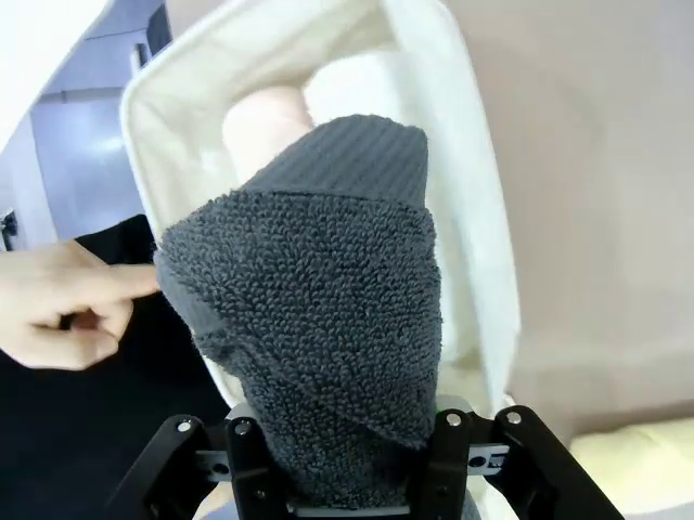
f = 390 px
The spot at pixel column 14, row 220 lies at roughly 103.1 inches from the camera.
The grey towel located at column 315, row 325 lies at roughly 3.5 inches from the camera.
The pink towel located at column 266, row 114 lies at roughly 10.3 inches from the camera.
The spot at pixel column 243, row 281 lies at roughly 3.5 inches from the camera.
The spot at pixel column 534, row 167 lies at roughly 9.8 inches from the camera.
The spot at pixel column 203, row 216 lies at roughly 3.7 inches from the camera.
